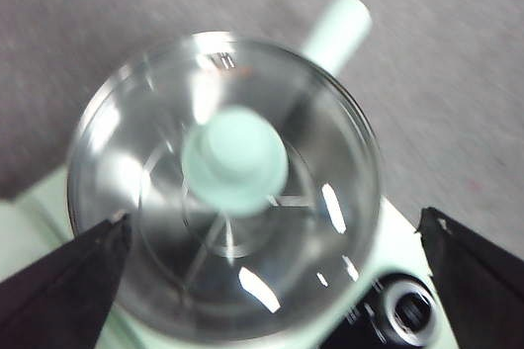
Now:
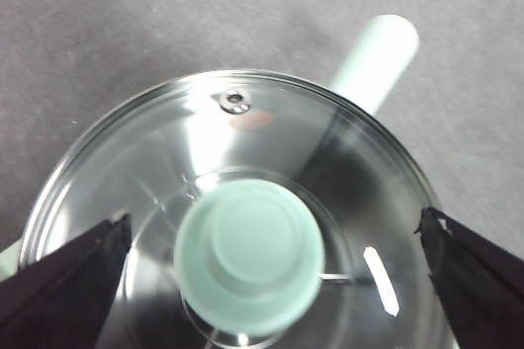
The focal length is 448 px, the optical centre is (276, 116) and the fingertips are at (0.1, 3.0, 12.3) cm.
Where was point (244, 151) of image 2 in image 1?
[232, 101]
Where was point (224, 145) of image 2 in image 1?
[217, 96]
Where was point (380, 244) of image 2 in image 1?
[334, 181]
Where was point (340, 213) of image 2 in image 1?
[307, 156]
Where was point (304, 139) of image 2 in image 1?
[279, 91]
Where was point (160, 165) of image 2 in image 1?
[166, 111]
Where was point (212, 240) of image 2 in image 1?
[211, 145]
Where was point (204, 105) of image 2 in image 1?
[200, 62]
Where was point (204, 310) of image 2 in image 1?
[206, 196]
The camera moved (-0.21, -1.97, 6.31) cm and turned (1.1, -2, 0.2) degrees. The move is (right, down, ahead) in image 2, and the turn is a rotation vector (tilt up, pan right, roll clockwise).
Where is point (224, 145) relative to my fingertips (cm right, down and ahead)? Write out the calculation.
Same point in image 1: (217, 96)
Lens distortion: small
Without the rotation = (217, 96) rotated by (-1.1, 2, -0.2) degrees = (233, 105)
Shift in y = 105 − 145 = -40 px
Pixels from centre = 105 − 116 = -11 px
Depth = (focal length × move down − pixels from centre × move ahead) ÷ shift = (448 × (-1.97) − (-11) × 6.31) ÷ (-40) = (-882.56 − (-69.41)) ÷ (-40) = -813.15 ÷ (-40) = 20.3 cm
Right of the camera = (x − centre x) × depth ÷ focal length = (224 − 276) × 20.3 ÷ 448 = -2.4 cm
Down from the camera = (y − centre y) × depth ÷ focal length = (145 − 116) × 20.3 ÷ 448 = 1.3 cm
From the fingertips = (right, down, depth) − fingertips = (-2.4, 1.3, 20.3) − (0.1, 3.0, 12.3) = (-2.5, -1.7, 8.0) cm
Between the fingers? no
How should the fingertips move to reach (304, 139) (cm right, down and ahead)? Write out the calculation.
Same point in image 1: (279, 91)
Lens distortion: small
Without the rotation = (279, 91) rotated by (-1.1, 2, -0.2) degrees = (295, 100)
Shift in y = 100 − 139 = -39 px
Pixels from centre = 100 − 116 = -16 px
Depth = (focal length × move down − pixels from centre × move ahead) ÷ shift = (448 × (-1.97) − (-16) × 6.31) ÷ (-39) = (-882.56 − (-100.96)) ÷ (-39) = -781.6 ÷ (-39) = 20.0 cm
Right of the camera = (x − centre x) × depth ÷ focal length = (304 − 276) × 20.0 ÷ 448 = 1.2 cm
Down from the camera = (y − centre y) × depth ÷ focal length = (139 − 116) × 20.0 ÷ 448 = 1.0 cm
From the fingertips = (right, down, depth) − fingertips = (1.2, 1.0, 20.0) − (0.1, 3.0, 12.3) = (1.1, -2.0, 7.7) cm
Between the fingers? no
